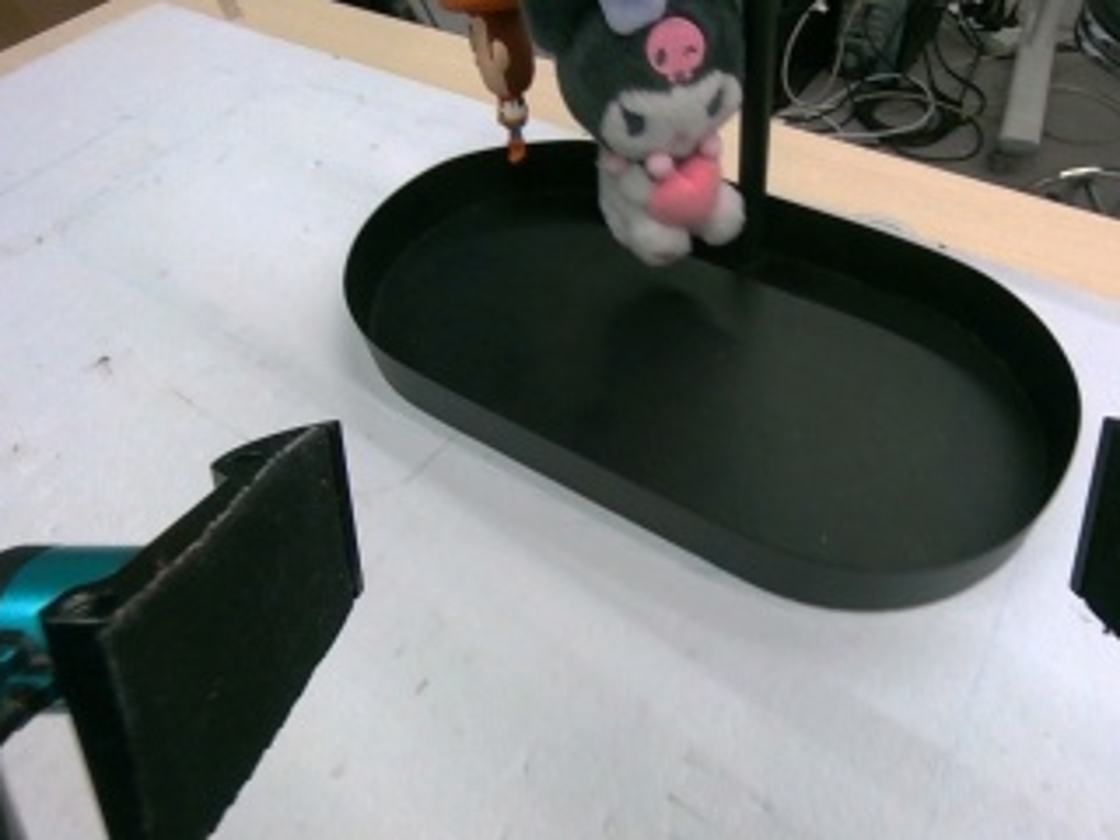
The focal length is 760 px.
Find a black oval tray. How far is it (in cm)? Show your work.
Position in the image: (796, 393)
Endpoints: (396, 192), (1037, 513)
Apparent size = sqrt((1037 - 396)^2 + (513 - 192)^2) = 717 px
True size ≈ 29.8 cm
Distance from the camera = focal length * true size / apparent size = 760 * 29.8 / 717 = 31.6 cm
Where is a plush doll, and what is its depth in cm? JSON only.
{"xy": [645, 54], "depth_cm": 24.1}
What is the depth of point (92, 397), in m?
0.32
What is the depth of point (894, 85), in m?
1.54
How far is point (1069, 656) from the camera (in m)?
0.23
